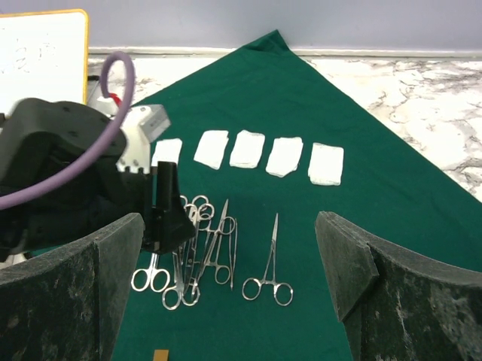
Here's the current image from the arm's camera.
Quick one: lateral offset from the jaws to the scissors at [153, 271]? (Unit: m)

That's 0.12 m left.

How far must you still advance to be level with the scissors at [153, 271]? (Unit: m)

Around 0.09 m forward.

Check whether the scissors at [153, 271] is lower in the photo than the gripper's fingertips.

Yes.

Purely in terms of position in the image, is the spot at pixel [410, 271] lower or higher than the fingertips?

In the image, the spot at pixel [410, 271] appears lower than the fingertips.

